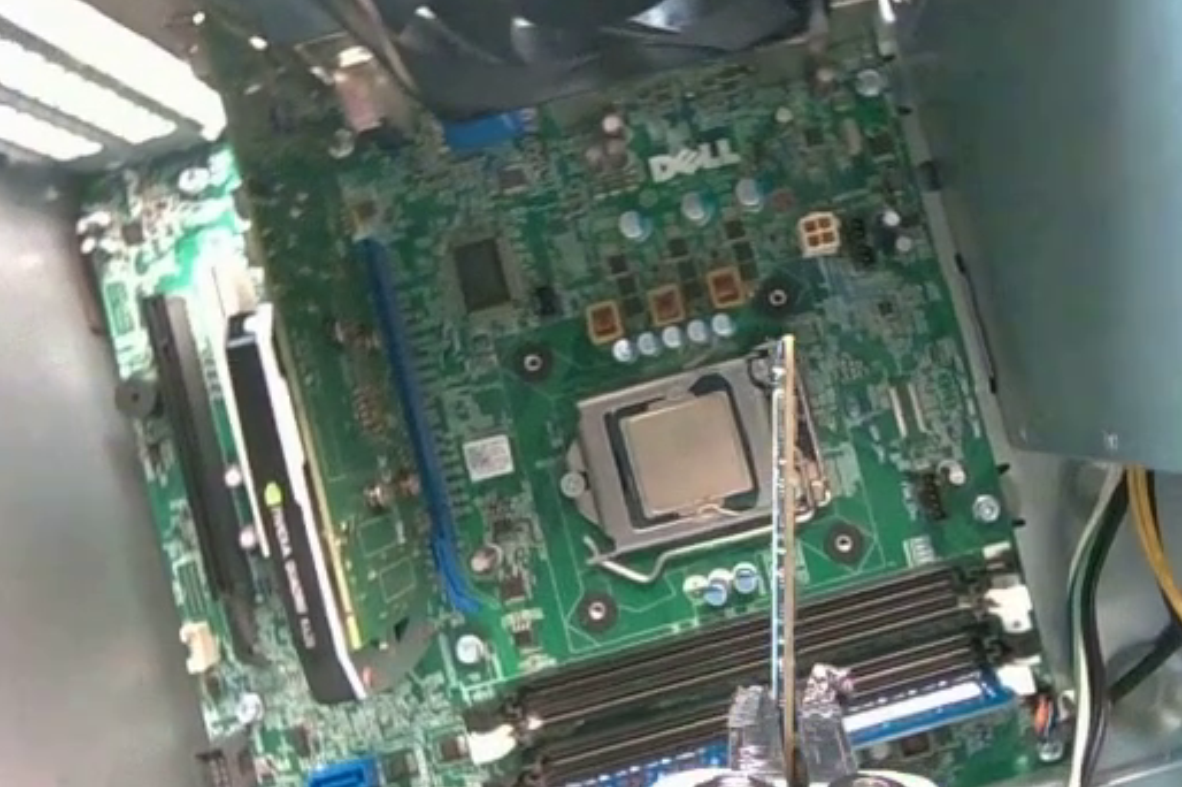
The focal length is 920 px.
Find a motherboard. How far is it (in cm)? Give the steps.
Location: (447, 392)
Edge pixels: (146, 472), (971, 351)
Apparent size = sqrt((971 - 146)^2 + (472 - 351)^2) = 834 px
True size ≈ 24.9 cm
Distance from the camera = focal length * true size / apparent size = 920 * 24.9 / 834 = 27.5 cm
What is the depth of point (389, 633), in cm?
22.2
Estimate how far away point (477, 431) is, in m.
0.270
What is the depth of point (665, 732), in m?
0.259
